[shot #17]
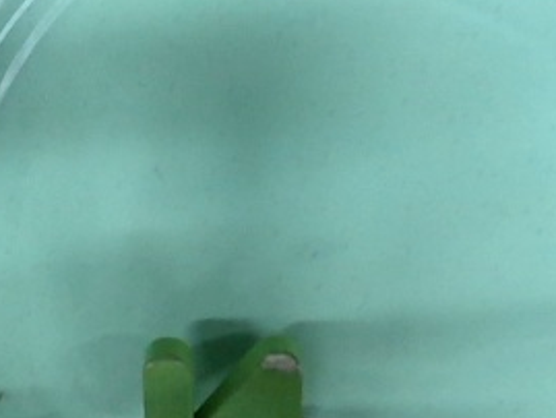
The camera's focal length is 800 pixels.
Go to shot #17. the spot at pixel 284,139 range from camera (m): 0.145
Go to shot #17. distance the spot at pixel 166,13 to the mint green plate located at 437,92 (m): 0.050
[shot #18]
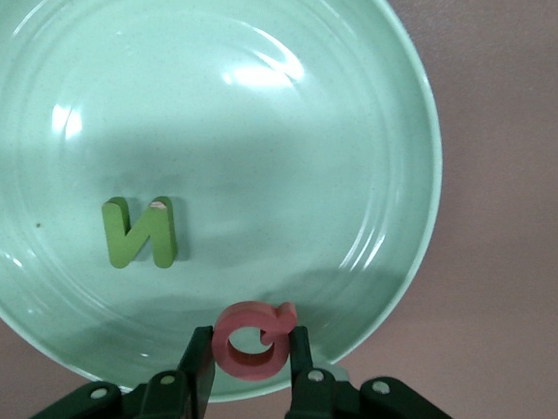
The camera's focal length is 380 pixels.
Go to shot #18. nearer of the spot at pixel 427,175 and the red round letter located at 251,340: spot at pixel 427,175
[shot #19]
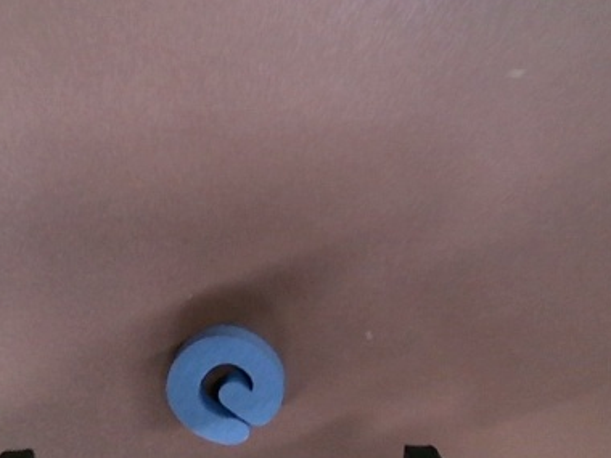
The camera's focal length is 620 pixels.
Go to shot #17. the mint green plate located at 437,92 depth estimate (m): 0.141
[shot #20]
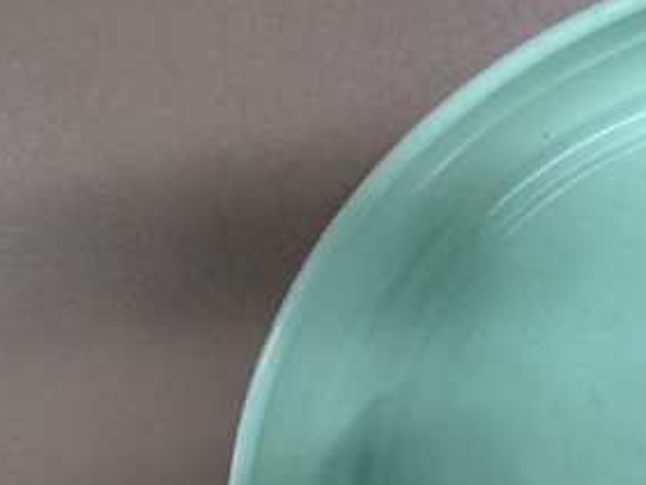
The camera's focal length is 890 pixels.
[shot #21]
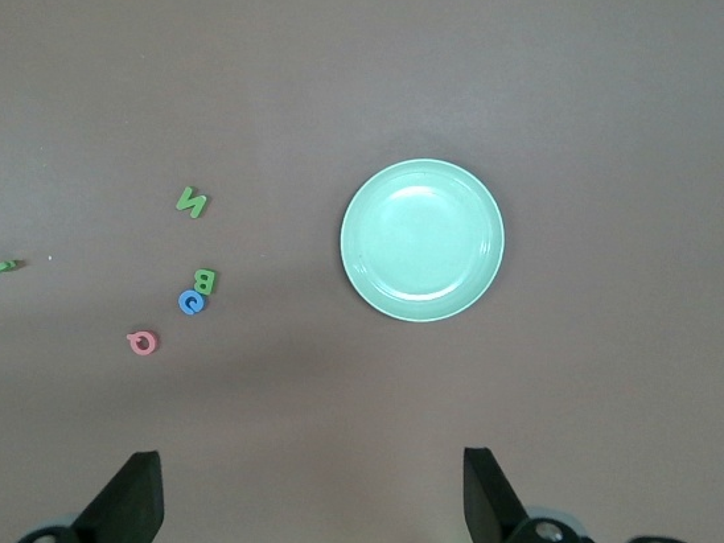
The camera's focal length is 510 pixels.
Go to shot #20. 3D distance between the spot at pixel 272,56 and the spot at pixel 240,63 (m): 0.006
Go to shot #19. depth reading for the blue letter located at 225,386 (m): 0.167
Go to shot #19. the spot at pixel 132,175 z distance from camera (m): 0.160
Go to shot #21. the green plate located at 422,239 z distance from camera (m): 0.642
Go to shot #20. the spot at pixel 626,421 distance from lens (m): 0.148
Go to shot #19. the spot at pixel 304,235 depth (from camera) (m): 0.166
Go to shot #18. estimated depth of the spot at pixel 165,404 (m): 0.100
